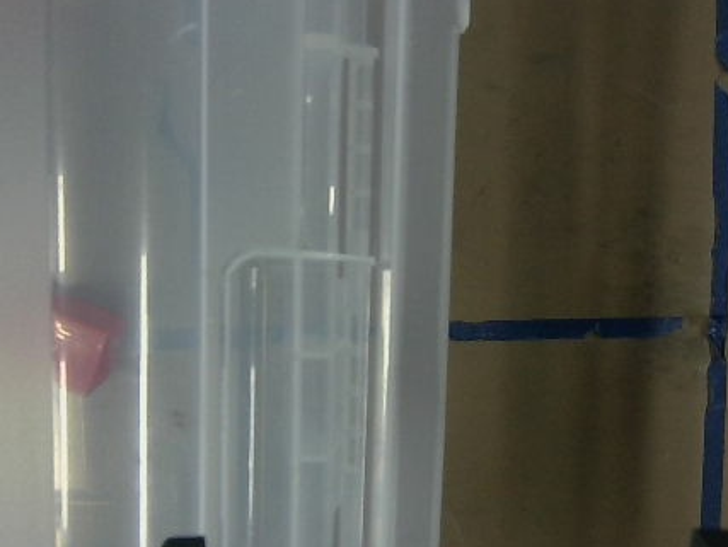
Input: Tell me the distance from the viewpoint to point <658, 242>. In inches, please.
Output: Roughly 14.6 inches
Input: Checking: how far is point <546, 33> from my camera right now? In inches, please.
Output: Roughly 14.2 inches
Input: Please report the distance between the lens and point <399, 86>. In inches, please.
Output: Roughly 7.2 inches
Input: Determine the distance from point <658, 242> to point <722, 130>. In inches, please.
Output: Roughly 2.4 inches
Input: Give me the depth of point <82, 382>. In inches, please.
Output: Roughly 14.5 inches
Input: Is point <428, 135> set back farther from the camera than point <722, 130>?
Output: No
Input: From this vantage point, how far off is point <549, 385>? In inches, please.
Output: Roughly 15.0 inches
